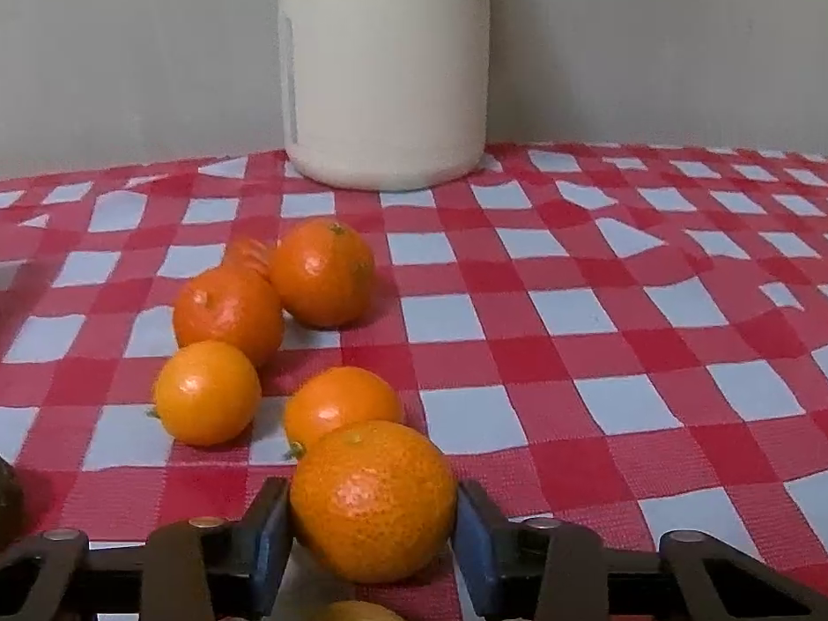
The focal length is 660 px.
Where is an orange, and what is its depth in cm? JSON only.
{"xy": [372, 491], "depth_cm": 12.9}
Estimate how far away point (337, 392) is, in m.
0.179
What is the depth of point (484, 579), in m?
0.104
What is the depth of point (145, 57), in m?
0.440
